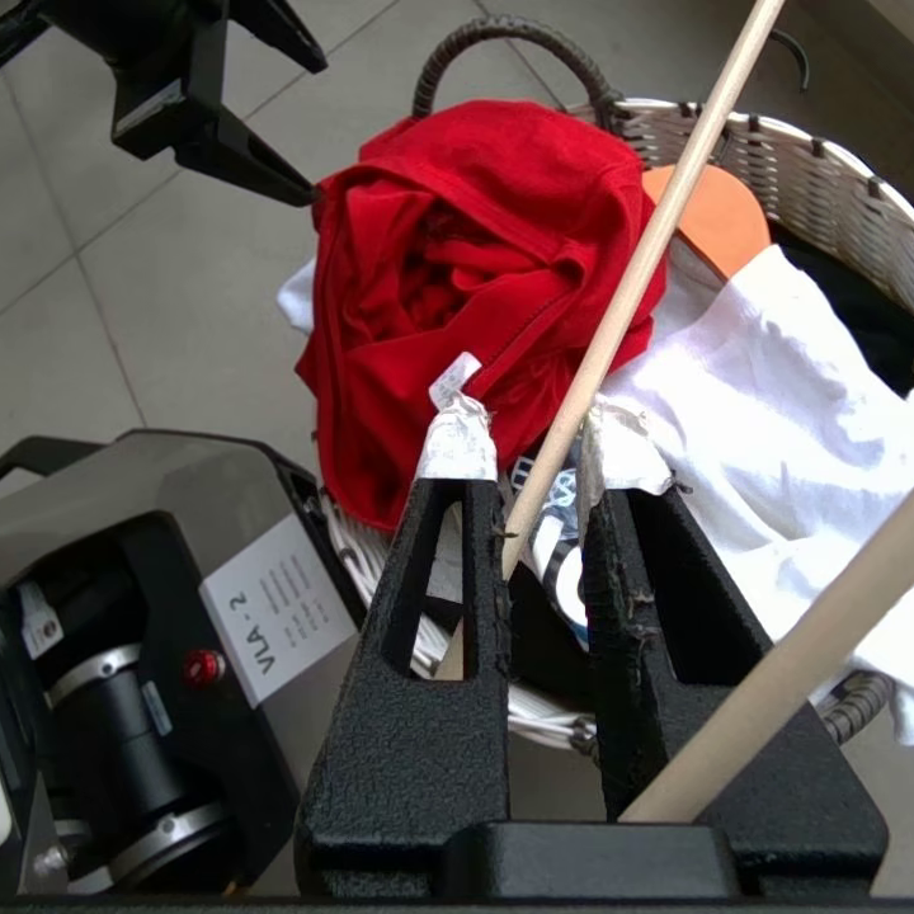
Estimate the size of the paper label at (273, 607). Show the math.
Real size ≈ 9.8 cm
Edge pixels: (243, 550), (305, 669)
Size in the image = √((305 − 243)² + (669 − 550)²) = 134 px
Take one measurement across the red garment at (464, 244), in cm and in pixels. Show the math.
Real size ≈ 23.0 cm
Edge pixels: (341, 504), (531, 104)
Size in the image = √((531 − 341)² + (504 − 104)²) = 443 px
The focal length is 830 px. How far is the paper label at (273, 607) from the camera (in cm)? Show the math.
Depth = focal length × real size / size in the image = 830 × 9.8 / 134 = 60.7 cm
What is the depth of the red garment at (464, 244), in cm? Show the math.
Depth = focal length × real size / size in the image = 830 × 23.0 / 443 = 43.1 cm
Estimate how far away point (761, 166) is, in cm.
46.0
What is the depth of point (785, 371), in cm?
40.1
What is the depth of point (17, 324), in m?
1.105
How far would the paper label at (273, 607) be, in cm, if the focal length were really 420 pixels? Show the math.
Depth = focal length × real size / size in the image = 420 × 9.8 / 134 = 30.7 cm
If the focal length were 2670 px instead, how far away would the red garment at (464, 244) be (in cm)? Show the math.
Depth = focal length × real size / size in the image = 2670 × 23.0 / 443 = 138.6 cm
